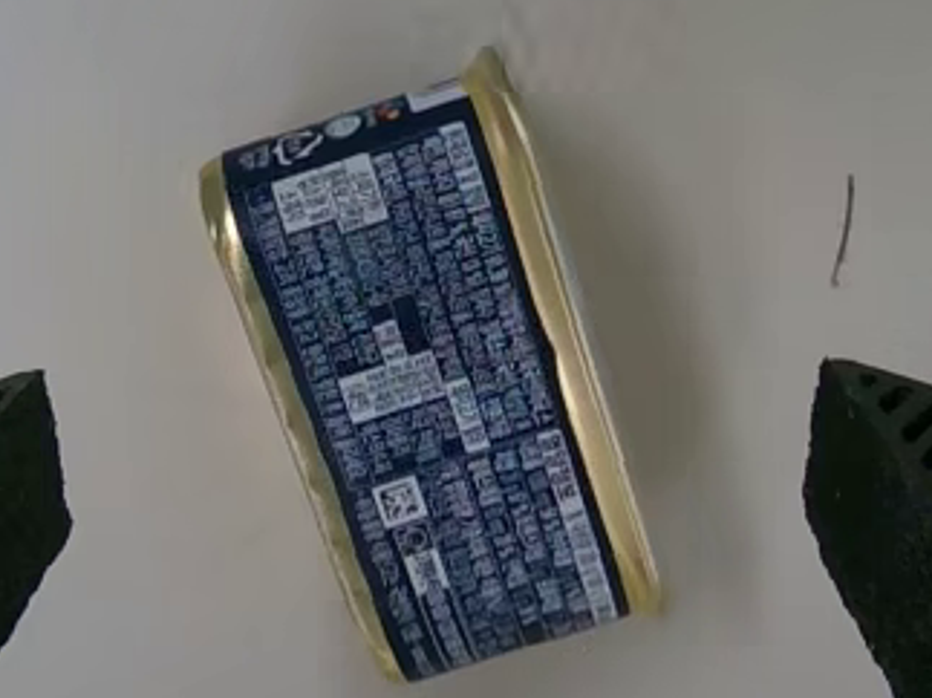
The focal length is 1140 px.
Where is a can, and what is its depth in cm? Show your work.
Location: (382, 235)
Edge pixels: (348, 113), (513, 651)
Apparent span = √((513 − 348)² + (651 − 113)²) = 563 px
Physical span ≈ 9.1 cm
Distance from the camera = focal length × physical span / apparent span = 1140 × 9.1 / 563 = 18.4 cm
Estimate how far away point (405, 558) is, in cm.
18.3
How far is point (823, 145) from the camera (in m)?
0.236
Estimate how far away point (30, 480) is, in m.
0.117
